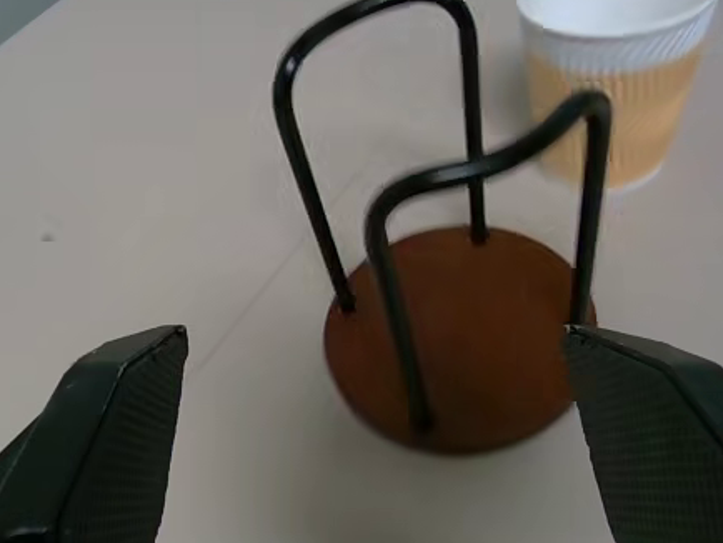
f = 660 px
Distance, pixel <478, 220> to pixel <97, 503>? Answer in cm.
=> It comes to 23.9 cm.
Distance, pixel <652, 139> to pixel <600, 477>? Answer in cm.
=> It comes to 23.0 cm.
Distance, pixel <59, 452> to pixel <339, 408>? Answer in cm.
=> It comes to 19.8 cm.
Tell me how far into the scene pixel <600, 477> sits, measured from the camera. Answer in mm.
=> I'd estimate 94 mm.
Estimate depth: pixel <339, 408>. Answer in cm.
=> 25.5 cm from the camera.
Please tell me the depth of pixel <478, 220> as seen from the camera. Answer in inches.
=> It's about 11.2 in away.
